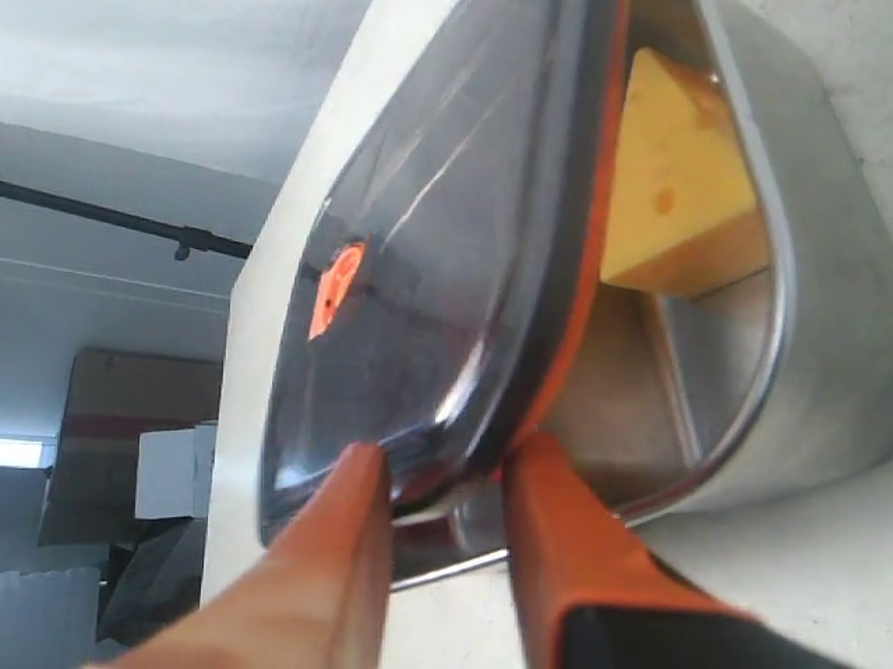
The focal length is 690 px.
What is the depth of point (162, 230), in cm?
91.4
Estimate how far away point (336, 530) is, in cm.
8.7
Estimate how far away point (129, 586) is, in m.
1.634
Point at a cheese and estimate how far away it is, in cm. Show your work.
Location: (677, 167)
Edges: (680, 296), (709, 78)
Size in the image = √((709 − 680)² + (296 − 78)²) = 220 px
True size ≈ 6.1 cm
Distance from the camera = focal length × true size ÷ size in the image = 690 × 6.1 ÷ 220 = 19.1 cm
